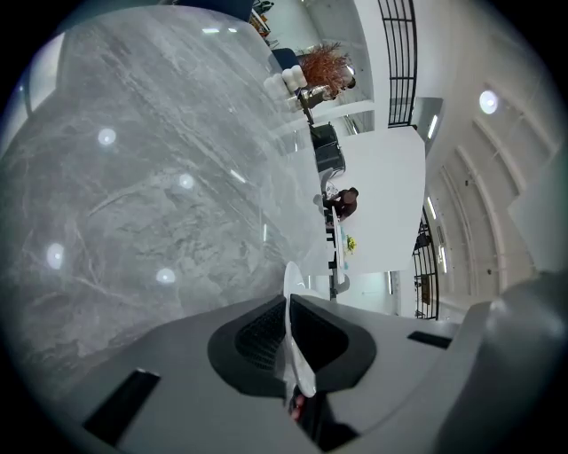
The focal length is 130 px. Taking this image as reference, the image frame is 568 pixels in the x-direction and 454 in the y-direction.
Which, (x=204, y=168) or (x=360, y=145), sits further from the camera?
(x=360, y=145)

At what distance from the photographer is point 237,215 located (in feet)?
0.363

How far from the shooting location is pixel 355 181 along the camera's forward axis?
3.013 meters

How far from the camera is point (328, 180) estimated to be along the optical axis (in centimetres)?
329.4

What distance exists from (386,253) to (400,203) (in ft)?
3.930

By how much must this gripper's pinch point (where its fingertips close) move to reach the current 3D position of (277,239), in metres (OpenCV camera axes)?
(-0.019, -0.039, 0.059)

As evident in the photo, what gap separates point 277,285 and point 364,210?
10.598ft

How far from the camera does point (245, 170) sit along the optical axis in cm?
12.7

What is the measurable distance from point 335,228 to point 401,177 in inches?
120.43

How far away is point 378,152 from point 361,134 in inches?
34.07

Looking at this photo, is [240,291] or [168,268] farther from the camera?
[240,291]

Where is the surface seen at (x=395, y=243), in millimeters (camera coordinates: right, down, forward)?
(2336, 312, 2383)

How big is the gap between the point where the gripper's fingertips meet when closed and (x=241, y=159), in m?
0.135

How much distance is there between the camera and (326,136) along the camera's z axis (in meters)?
2.869

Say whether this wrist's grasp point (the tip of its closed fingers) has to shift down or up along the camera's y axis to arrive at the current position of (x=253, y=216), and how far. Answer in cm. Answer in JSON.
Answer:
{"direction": "up", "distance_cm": 6.5}

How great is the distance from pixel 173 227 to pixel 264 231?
0.092 m

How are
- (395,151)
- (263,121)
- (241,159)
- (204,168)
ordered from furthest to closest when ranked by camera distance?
(395,151), (263,121), (241,159), (204,168)

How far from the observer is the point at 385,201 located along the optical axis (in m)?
2.626

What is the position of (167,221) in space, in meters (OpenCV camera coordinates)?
(-0.065, -0.004, 0.059)

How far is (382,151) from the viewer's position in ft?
9.510

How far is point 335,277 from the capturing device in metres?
1.904

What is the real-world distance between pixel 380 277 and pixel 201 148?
5.550 m

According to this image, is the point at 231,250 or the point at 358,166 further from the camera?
the point at 358,166

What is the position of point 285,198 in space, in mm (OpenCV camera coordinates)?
(-1, -49, 210)

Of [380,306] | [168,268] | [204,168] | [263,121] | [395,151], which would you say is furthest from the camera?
[380,306]

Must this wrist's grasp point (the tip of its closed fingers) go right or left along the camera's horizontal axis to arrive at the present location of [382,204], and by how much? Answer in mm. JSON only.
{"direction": "right", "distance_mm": 2188}

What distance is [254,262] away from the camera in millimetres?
122
